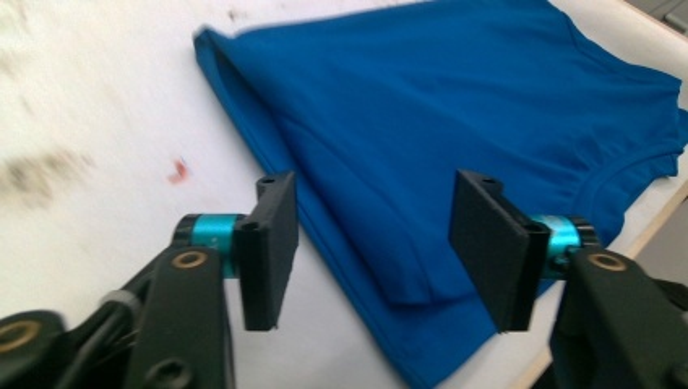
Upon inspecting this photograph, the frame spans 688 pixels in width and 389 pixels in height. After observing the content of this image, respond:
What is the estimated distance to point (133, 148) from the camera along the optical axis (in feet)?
0.497

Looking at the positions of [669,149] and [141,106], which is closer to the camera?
[141,106]

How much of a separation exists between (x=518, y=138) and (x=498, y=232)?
0.165 meters

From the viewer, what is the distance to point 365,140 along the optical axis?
0.191 metres

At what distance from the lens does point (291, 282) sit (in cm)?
13.7

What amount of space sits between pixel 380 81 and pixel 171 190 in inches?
5.37

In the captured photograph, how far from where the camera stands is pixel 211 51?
194 mm

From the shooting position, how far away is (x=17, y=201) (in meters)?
0.127

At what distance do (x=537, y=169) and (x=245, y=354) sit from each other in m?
0.189

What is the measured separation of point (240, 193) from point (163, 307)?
0.097 meters

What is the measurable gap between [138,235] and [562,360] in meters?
0.136

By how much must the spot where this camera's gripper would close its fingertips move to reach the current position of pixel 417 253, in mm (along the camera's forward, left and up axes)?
(37, -21, -23)

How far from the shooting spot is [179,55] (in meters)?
0.192

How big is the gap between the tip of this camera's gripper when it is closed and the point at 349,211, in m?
0.048

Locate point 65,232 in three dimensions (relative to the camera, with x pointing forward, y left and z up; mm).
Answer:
(125, 100, -14)

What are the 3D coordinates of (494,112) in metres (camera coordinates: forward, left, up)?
(0.232, -0.099, 0.054)

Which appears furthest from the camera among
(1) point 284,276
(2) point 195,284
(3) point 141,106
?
(3) point 141,106

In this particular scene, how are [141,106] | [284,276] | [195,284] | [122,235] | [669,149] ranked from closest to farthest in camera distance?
[195,284]
[284,276]
[122,235]
[141,106]
[669,149]

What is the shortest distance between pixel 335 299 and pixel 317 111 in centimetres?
10.1

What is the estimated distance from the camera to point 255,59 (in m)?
0.193

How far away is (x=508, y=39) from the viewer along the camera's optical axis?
0.965 feet

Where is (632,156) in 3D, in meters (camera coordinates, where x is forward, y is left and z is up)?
(0.240, -0.198, 0.026)

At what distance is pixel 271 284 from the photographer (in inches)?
3.17

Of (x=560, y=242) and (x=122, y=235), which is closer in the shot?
(x=560, y=242)

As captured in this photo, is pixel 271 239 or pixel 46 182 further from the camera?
pixel 46 182

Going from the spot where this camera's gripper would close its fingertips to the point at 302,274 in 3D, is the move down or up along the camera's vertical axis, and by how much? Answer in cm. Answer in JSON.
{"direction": "down", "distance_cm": 3.0}

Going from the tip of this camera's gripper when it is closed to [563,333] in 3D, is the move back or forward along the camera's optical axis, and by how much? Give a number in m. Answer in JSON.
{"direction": "back", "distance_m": 0.039}
